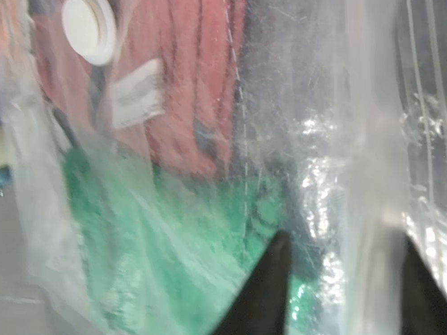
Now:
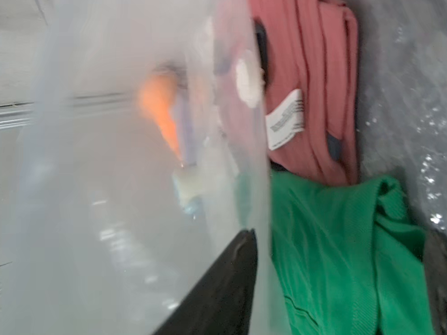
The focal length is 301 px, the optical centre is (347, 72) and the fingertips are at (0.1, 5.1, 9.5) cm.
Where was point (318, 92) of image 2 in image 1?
[187, 67]
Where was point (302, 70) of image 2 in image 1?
[166, 35]
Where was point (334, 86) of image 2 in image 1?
[209, 64]
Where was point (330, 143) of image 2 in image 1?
[198, 132]
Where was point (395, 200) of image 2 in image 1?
[273, 206]
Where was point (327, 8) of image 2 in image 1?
out of view
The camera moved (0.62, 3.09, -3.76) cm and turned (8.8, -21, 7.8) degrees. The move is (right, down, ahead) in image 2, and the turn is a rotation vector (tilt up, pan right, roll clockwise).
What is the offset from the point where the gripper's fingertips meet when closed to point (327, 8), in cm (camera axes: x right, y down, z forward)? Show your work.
In image 1: out of view, so can't triangulate
Estimated depth ≈ 22.2 cm
Right of the camera ≈ -1.5 cm
Down from the camera ≈ -4.4 cm
From the fingertips = (right, down, depth) - fingertips = (-1.5, -4.4, 22.2) - (0.1, 5.1, 9.5) = (-1.6, -9.5, 12.7) cm
Between the fingers? no
